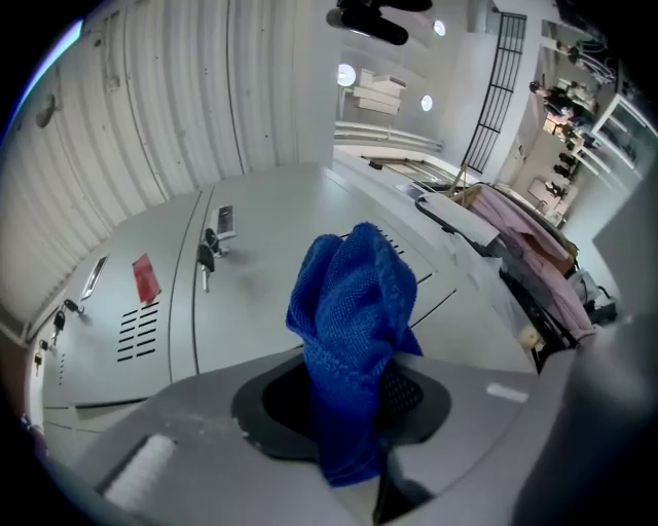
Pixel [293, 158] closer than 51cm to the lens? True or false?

False

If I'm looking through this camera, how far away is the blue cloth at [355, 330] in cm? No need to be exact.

7

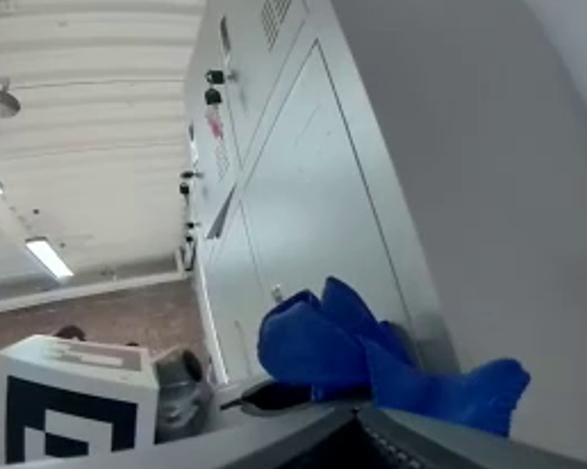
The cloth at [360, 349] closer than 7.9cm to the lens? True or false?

False

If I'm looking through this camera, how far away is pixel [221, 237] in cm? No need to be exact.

66

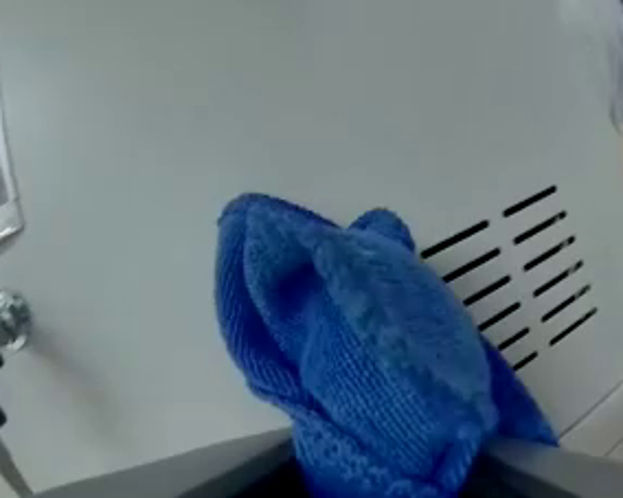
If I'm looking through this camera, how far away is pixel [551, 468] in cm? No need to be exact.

6

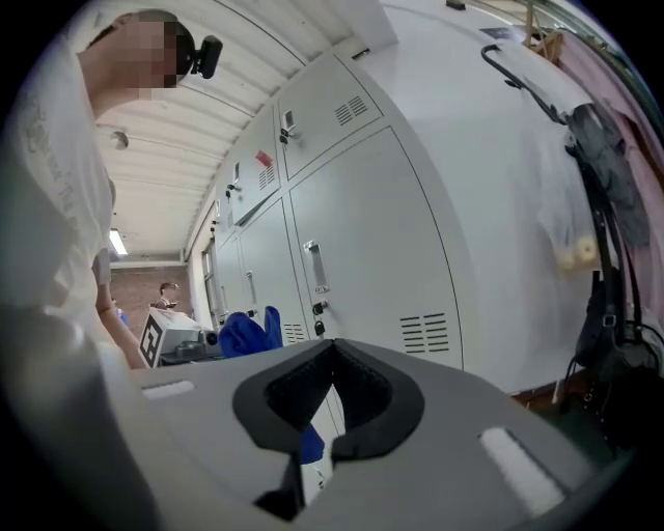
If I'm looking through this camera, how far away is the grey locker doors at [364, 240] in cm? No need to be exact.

26

